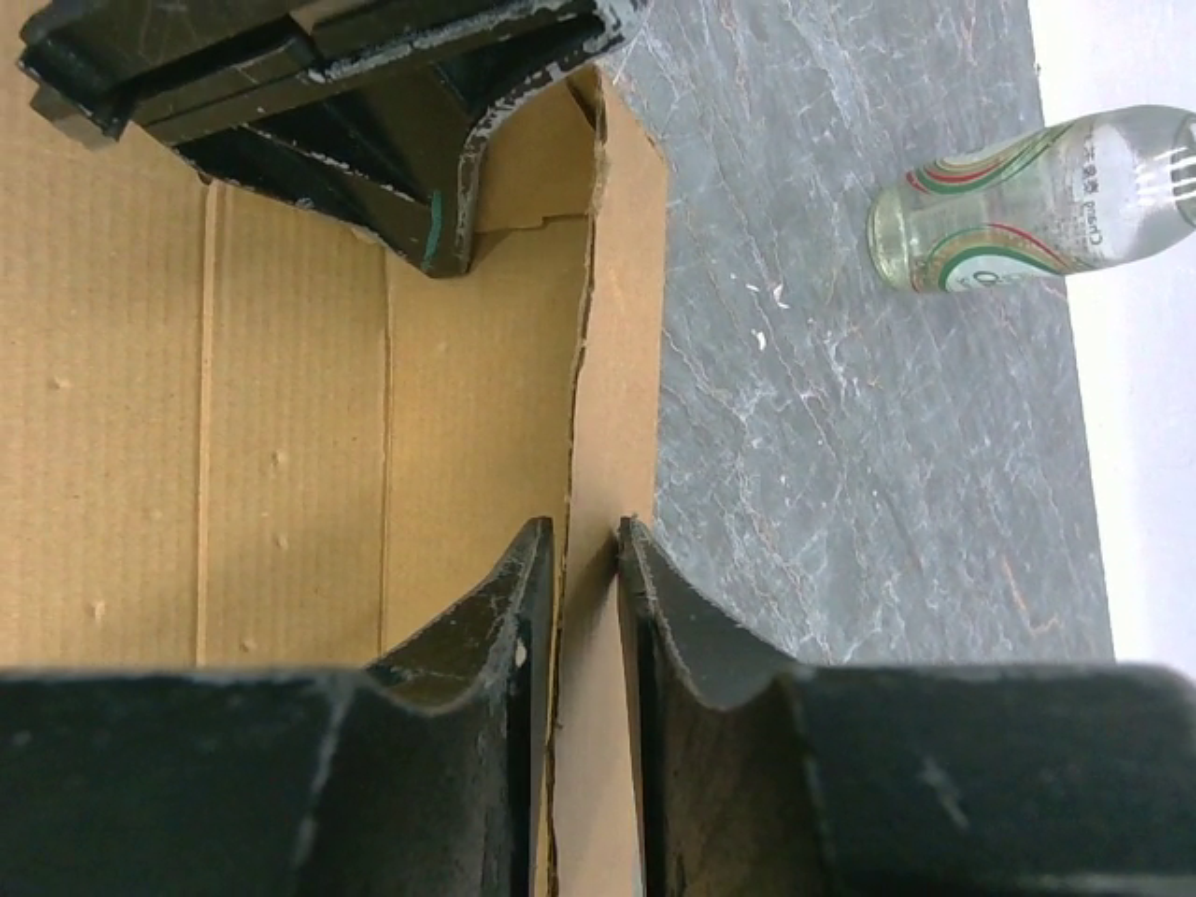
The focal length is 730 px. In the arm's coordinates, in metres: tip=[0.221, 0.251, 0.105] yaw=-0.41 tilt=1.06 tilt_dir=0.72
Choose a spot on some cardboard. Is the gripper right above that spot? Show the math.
Cardboard: at (275, 438)
Going straight down, the gripper lands at: (439, 522)
Error right in the picture ≈ -0.038 m
Error up in the picture ≈ 0.023 m
Picture right, in the arm's axes = (cos(yaw), sin(yaw)) = (cos(-0.41), sin(-0.41)) = (0.917, -0.399)
Picture up, in the arm's axes = (-sin(yaw), cos(yaw)) = (0.399, 0.917)
Move = error right * picture right + error up * picture up = -0.038 * (0.917, -0.399) + 0.023 * (0.399, 0.917) = (-0.026, 0.036) m
Goal = tip + move = (0.221, 0.251) + (-0.026, 0.036) = (0.195, 0.287) m
Length of the move = sqrt((-0.026)^2 + 0.036^2) = 0.044 m
Lined up (within 0.02 m)? 0.044 >= 0.02, so no
